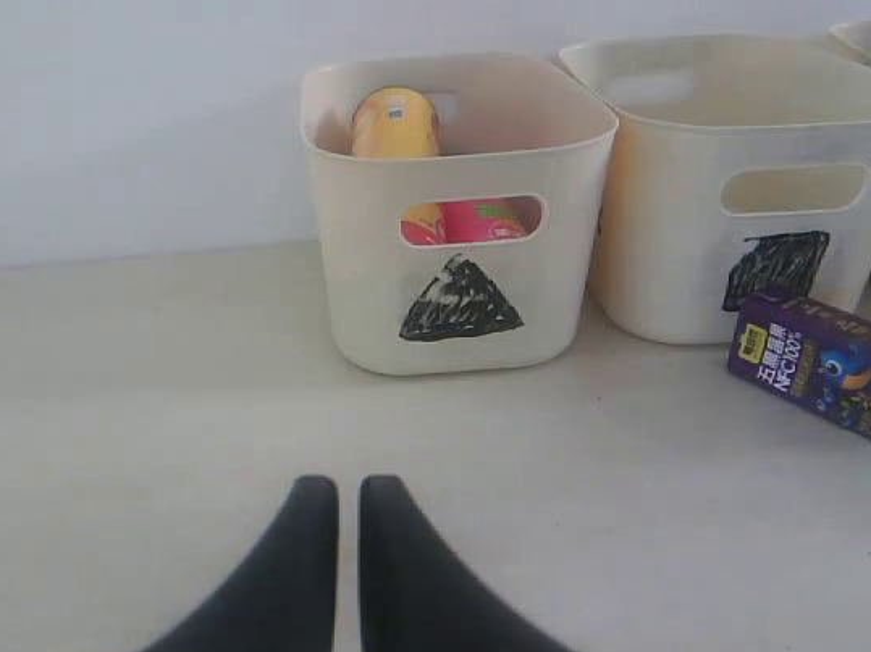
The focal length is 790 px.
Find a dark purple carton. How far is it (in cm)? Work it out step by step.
Position in the image: (808, 357)
Edges: (794, 402), (834, 307)
Size in the image = √((834 - 794)² + (402 - 307)²) = 103 px
Real size ≈ 5.8 cm
Depth = focal length · real size / size in the image = 790 · 5.8 / 103 = 44.5 cm
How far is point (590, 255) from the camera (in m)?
0.490
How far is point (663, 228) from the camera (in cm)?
47.0
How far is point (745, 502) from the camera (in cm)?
39.3
